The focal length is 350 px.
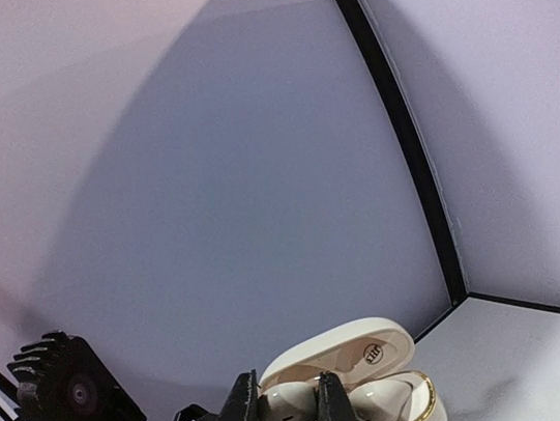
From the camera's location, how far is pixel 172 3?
0.511 meters

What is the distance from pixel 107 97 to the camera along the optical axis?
477mm

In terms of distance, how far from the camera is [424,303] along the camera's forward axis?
0.703 meters

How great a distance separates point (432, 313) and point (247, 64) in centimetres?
63.2

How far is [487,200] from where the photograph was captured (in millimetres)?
574

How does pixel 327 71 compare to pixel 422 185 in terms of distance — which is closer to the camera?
pixel 327 71

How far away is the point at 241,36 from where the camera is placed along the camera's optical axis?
55.8 centimetres

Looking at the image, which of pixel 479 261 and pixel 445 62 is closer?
pixel 445 62

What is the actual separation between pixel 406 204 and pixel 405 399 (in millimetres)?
617

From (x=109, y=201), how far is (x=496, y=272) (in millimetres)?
714

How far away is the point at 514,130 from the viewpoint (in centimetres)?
45.7

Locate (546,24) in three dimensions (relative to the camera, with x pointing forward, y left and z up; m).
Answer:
(0.329, -0.349, 0.245)

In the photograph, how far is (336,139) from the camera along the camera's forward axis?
62.6cm

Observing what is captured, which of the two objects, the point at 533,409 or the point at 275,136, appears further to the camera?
the point at 275,136

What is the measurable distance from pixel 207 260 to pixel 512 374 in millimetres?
498

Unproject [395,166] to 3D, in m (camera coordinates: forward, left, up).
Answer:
(0.679, -0.232, 0.088)

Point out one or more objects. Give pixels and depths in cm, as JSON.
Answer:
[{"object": "white earbud", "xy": [288, 404], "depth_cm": 7.7}, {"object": "open case", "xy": [406, 416], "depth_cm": 11.0}]

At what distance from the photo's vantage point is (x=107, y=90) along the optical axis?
47.6cm
